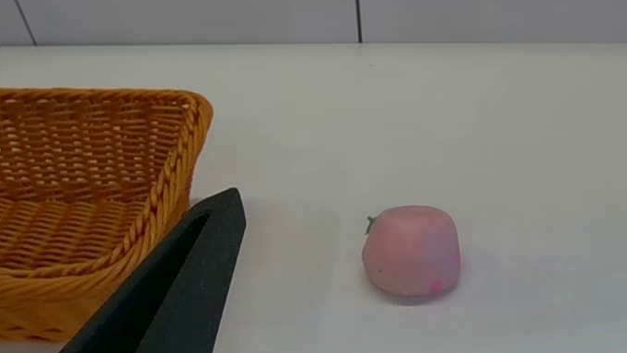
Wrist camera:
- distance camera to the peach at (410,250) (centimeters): 38.1
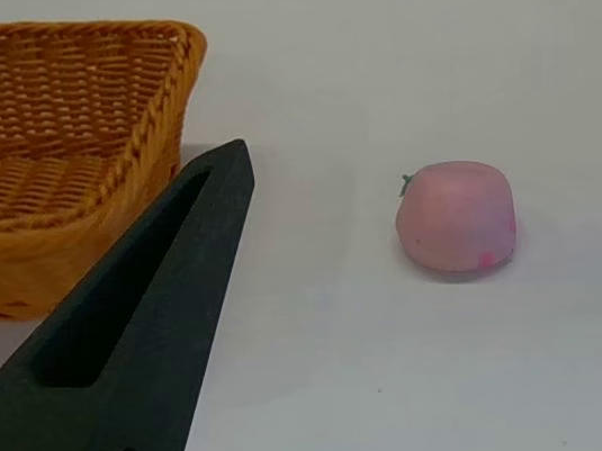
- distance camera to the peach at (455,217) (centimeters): 38.1
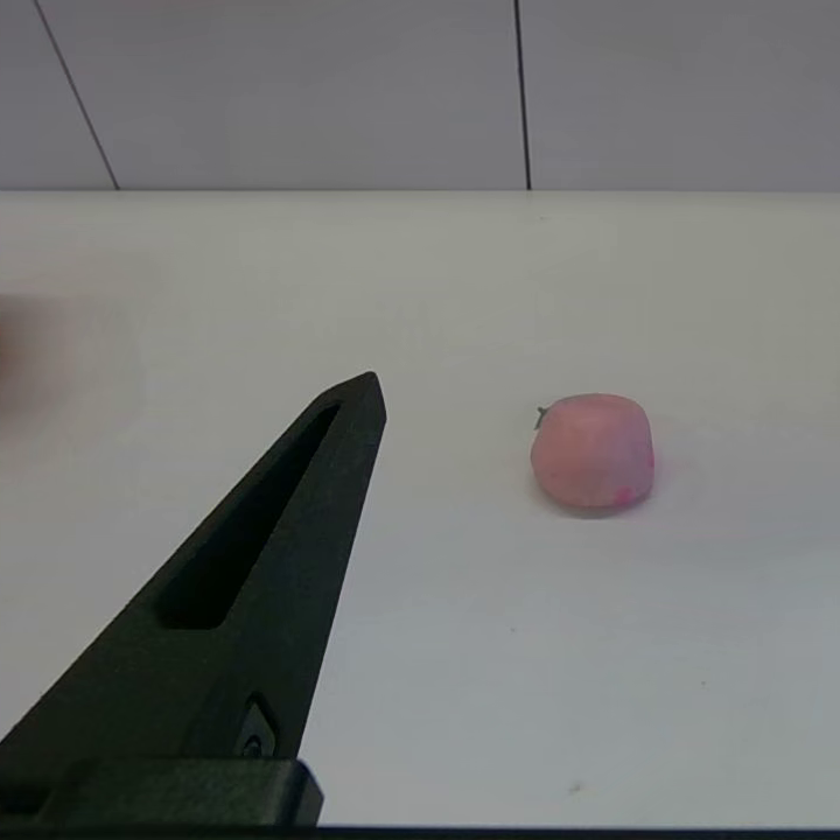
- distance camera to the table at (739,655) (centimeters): 33.3
